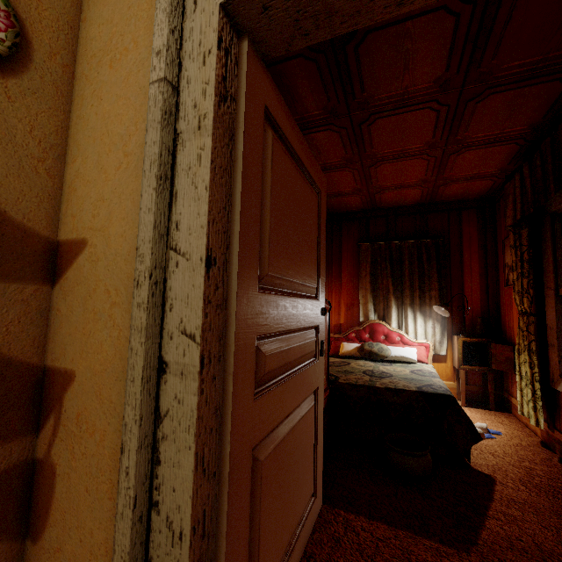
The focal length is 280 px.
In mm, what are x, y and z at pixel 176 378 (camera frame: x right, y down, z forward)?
(-281, 262, 752)

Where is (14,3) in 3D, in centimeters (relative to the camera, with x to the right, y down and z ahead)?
(-86, -90, 91)

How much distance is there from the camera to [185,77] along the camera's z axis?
85cm

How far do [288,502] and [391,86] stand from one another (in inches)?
107

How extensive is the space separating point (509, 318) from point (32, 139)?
465 cm

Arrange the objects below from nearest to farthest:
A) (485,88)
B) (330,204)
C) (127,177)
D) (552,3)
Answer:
(127,177), (552,3), (485,88), (330,204)

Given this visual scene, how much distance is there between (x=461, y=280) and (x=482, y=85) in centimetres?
280

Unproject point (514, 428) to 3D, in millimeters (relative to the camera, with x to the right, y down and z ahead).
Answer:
(2525, 1602, 3043)

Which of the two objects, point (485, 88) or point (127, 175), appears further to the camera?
point (485, 88)

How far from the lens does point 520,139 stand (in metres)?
2.72

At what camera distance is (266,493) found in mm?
1016

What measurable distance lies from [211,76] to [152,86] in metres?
0.19

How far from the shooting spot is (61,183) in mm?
1033

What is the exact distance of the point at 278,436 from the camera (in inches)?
44.9

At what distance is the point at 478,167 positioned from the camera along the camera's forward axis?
3271 millimetres

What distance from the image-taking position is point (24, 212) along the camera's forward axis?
93 centimetres

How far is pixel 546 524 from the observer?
167cm

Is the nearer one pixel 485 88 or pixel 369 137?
pixel 485 88

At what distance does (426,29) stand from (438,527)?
116 inches

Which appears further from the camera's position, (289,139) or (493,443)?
(493,443)

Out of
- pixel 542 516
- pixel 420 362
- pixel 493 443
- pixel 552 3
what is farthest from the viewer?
pixel 420 362

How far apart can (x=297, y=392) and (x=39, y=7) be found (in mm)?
1778

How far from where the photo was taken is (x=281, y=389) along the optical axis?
115cm
